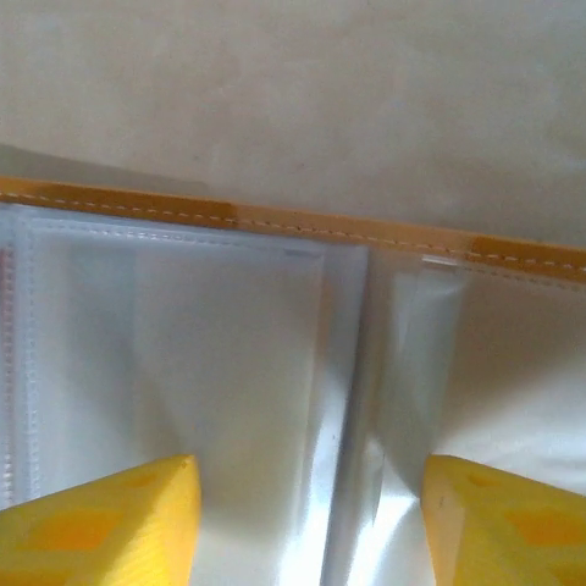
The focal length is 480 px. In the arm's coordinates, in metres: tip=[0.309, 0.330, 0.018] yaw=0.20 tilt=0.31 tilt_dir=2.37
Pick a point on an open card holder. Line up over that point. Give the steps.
Open card holder: pixel (162, 318)
Where the gripper would land: (314, 471)
Offset right in the image ~ -0.030 m
Offset up in the image ~ 0.030 m
Image right, in the arm's axes = (cos(yaw), sin(yaw)) = (cos(0.20), sin(0.20)) = (0.980, 0.199)
Image up, in the arm's axes = (-sin(yaw), cos(yaw)) = (-0.199, 0.980)
Move = offset right * image right + offset up * image up = -0.030 * (0.980, 0.199) + 0.030 * (-0.199, 0.980) = (-0.035, 0.023) m
New position = tip + move = (0.309, 0.330) + (-0.035, 0.023) = (0.274, 0.353) m
Length of the move = sqrt((-0.035)**2 + 0.023**2) = 0.042 m
Already lined up (within 0.02 m)? 0.042 >= 0.02, so no
